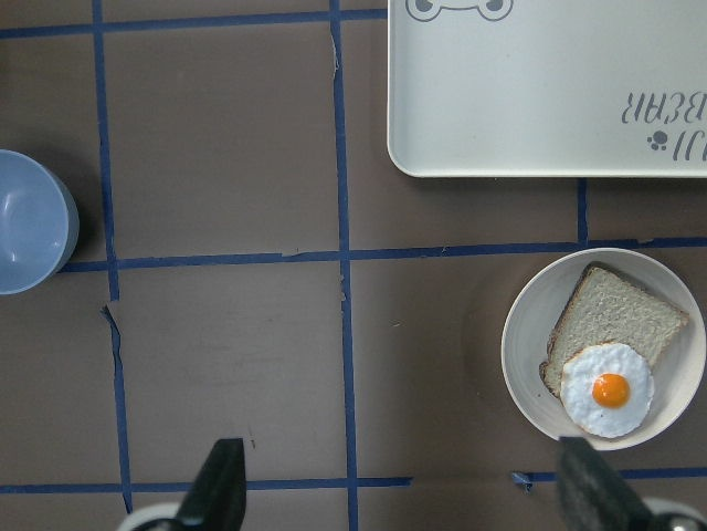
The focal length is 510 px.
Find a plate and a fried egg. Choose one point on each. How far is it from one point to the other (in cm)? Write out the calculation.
Plate: pixel (534, 314), depth ≈ 51.3 cm
Fried egg: pixel (608, 378), depth ≈ 48.7 cm
Difference in the image plane ≈ 8.5 cm
Depth difference = 51.3 − 48.7 = 2.6 cm
Total distance = √(difference in the image plane² + depth difference²) = √(8.5² + 2.6²) = 8.9 cm
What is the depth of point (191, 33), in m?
0.513
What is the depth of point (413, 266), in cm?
52.1
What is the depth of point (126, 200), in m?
0.524
